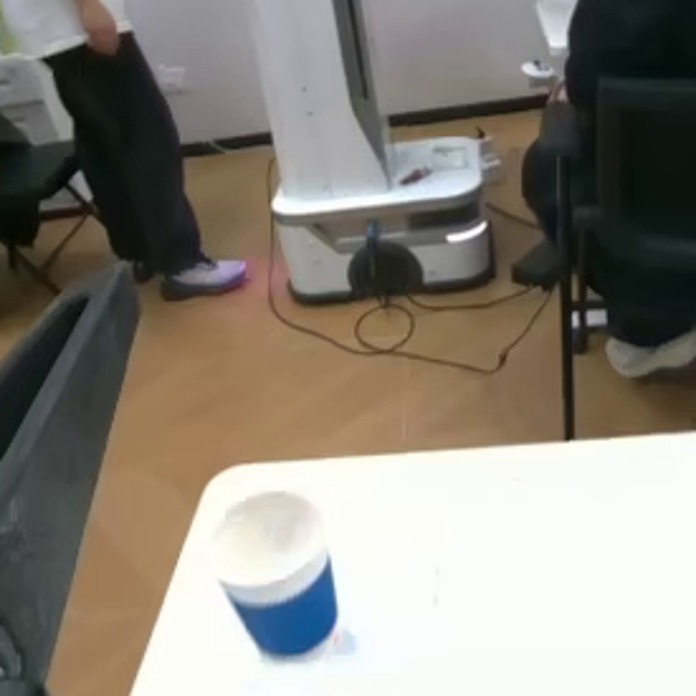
Query: The blue-and-white paper cup at x=274, y=570: how wide?
Result: 63 mm
Query: Compute the depth of the blue-and-white paper cup at x=274, y=570 in camera coordinates.
Result: 475 mm
Query: Please, the length of the blue-and-white paper cup at x=274, y=570?
Result: 100 mm
